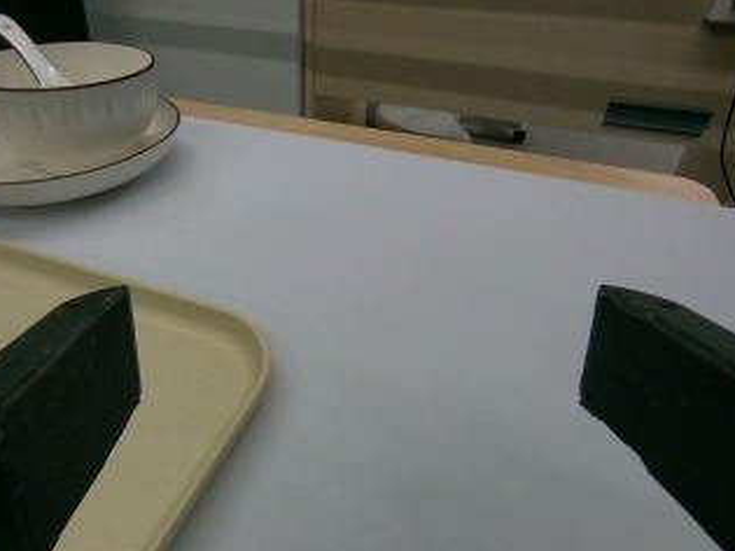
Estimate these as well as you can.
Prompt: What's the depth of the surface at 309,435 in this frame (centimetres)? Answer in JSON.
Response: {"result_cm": 18.2}

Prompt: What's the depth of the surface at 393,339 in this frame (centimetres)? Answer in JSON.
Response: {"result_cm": 22.6}

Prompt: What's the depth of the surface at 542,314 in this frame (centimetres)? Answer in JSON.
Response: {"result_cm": 24.9}

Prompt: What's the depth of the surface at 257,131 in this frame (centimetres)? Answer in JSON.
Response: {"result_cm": 41.4}

